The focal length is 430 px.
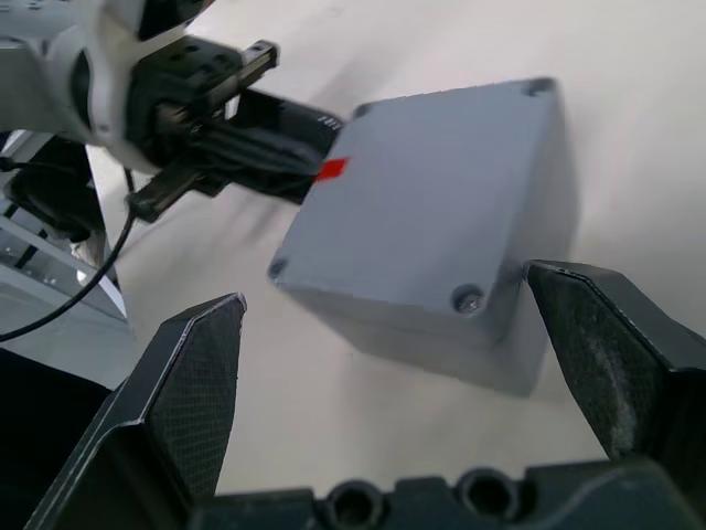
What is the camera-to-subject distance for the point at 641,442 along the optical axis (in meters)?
0.064

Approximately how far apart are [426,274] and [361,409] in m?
0.072

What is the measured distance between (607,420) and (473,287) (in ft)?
0.112

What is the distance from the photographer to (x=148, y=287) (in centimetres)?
26.2

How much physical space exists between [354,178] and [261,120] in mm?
75

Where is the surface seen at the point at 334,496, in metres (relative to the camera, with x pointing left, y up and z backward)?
(0.002, -0.029, -0.054)

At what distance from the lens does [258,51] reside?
18.8cm

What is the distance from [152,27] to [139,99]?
0.089 feet

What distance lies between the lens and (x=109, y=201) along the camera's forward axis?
35.5 centimetres

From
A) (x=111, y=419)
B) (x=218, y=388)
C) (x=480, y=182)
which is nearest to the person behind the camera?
(x=111, y=419)

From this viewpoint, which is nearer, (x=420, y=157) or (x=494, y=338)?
(x=494, y=338)

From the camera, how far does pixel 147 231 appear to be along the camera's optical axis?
0.301 m

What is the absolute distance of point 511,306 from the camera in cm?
10.0

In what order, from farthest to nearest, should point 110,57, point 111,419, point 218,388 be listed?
point 110,57, point 218,388, point 111,419

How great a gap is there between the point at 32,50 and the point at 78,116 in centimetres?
2.9

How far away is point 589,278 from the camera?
0.078 m

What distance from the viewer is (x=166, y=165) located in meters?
0.187

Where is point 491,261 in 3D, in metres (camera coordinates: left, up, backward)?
(-0.030, 0.000, -0.093)

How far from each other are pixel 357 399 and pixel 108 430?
0.346 ft

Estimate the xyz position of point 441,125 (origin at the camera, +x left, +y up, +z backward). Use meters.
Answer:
(-0.026, 0.040, -0.125)

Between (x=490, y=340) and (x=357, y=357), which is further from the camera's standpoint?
(x=357, y=357)

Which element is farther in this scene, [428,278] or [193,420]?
[428,278]

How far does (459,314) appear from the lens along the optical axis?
9.1 centimetres
